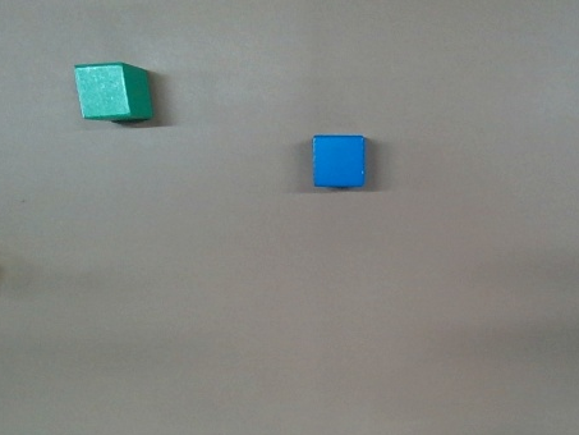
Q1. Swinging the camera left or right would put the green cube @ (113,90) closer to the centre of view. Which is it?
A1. left

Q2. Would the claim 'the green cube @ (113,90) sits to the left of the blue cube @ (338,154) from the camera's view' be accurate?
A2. yes

